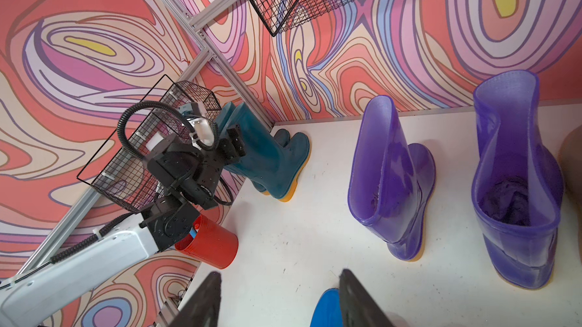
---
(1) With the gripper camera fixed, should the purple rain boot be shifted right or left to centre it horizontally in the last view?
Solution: left
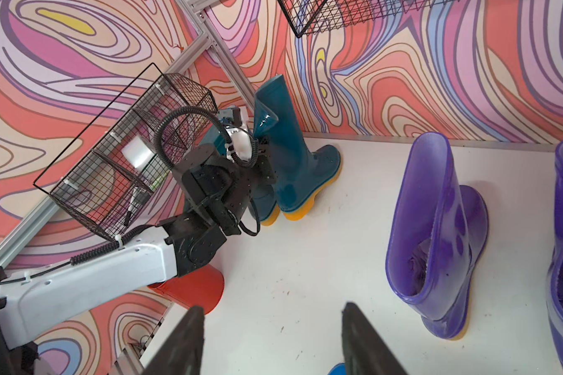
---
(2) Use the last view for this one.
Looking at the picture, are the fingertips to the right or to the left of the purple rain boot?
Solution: left
